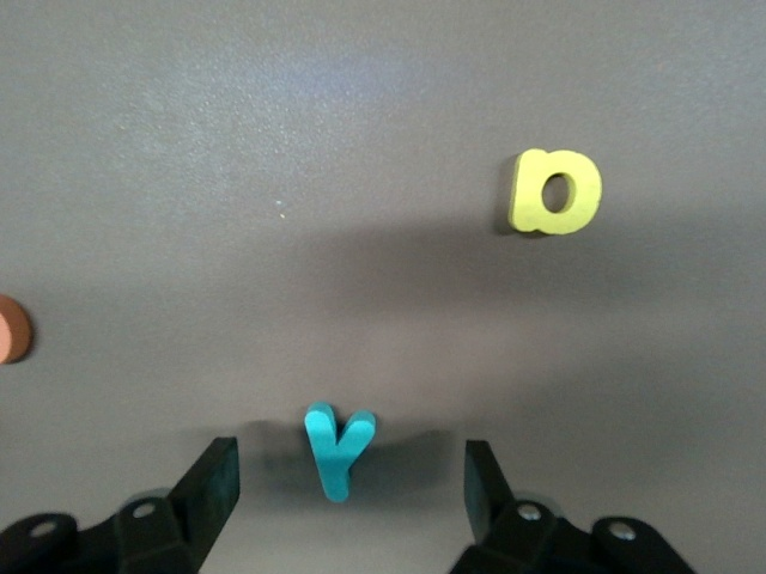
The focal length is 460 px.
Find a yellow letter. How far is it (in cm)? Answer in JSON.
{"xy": [539, 166], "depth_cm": 13.5}
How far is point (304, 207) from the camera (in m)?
0.147
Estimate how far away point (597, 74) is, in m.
0.136
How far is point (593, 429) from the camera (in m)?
0.159
